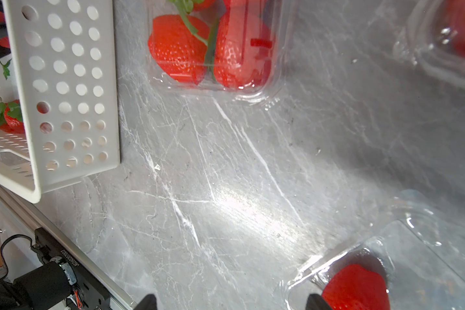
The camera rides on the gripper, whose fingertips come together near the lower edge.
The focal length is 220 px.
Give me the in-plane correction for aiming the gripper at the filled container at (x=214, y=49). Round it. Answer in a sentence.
To aim the arm at the filled container at (x=214, y=49), jog it 1 centimetre left and 10 centimetres up.
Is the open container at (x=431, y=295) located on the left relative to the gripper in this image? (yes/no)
no
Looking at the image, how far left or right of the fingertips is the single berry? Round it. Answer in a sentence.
Centering the tool tip on the single berry calls for a sideways translation of 7 centimetres right.
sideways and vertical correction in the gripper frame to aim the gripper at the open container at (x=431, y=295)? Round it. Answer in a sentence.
The alignment correction needed for the open container at (x=431, y=295) in the end effector's frame is 12 centimetres right and 3 centimetres down.
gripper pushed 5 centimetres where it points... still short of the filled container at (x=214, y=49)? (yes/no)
yes
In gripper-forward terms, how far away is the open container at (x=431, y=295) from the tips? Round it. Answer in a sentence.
The fingertips would come level with the open container at (x=431, y=295) after a forward move of 3 centimetres.
